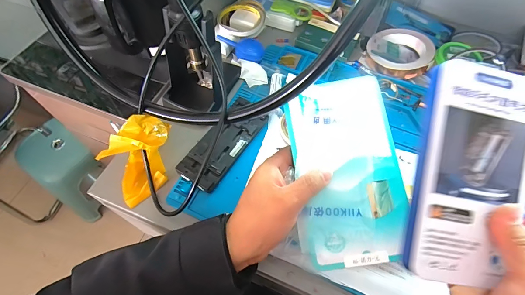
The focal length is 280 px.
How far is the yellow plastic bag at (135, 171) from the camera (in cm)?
36.1
